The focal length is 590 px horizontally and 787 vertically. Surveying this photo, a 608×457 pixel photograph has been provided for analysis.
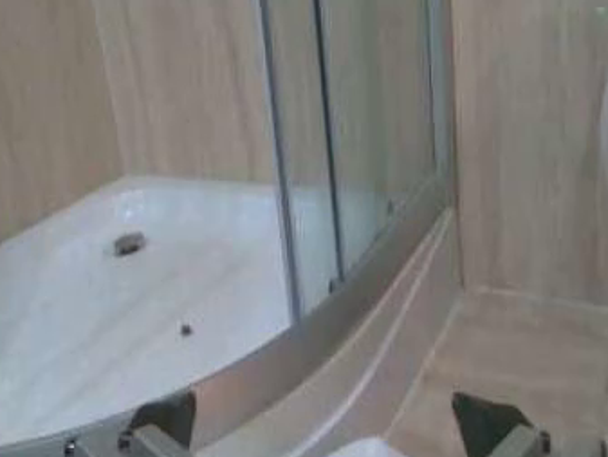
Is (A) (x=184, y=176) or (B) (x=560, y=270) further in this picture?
(A) (x=184, y=176)

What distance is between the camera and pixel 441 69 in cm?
95.5

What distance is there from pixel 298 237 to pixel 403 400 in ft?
0.958

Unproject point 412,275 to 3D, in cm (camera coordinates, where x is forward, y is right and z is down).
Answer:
(90.0, 16.5, 5.3)

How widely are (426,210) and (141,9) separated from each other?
672mm

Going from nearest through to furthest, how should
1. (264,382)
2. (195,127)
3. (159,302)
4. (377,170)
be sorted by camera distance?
(264,382) < (377,170) < (159,302) < (195,127)

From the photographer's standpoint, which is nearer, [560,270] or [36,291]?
[560,270]

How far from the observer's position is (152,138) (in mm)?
1302

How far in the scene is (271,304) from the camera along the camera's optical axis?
0.939 m

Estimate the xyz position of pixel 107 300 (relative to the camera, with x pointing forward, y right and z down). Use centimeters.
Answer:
(107.4, -36.3, 9.9)

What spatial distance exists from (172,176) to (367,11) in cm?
64.8

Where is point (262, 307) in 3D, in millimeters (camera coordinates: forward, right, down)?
(938, -67, 95)

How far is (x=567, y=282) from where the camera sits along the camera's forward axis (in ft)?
3.140

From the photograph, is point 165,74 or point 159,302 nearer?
point 159,302

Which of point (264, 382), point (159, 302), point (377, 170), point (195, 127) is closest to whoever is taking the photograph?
point (264, 382)

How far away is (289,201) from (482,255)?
46.6cm

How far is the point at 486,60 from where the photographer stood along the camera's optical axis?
3.025 feet

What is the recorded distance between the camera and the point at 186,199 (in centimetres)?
128.6

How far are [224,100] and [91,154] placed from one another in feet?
1.293

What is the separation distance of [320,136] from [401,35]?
288mm

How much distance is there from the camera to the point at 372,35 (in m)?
0.820

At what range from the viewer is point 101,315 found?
1.028 meters

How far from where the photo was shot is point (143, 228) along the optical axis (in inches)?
50.55
